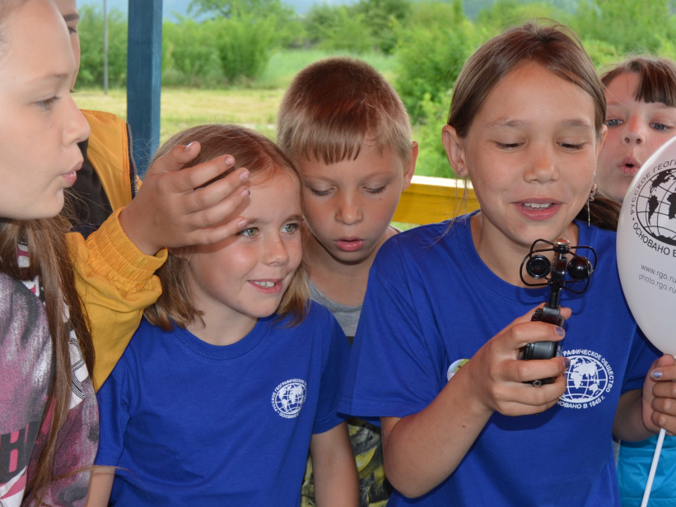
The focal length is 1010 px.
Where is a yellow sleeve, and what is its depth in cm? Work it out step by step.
Position in the image: (112, 289)
Edges: (97, 388), (114, 213)
Apparent size = √((114 - 97)² + (388 - 213)²) = 176 px
Real size ≈ 18.1 cm
Depth = focal length × real size / apparent size = 1010 × 18.1 / 176 = 103.9 cm
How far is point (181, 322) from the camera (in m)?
1.171
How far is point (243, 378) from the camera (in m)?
1.175
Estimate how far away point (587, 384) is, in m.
1.088
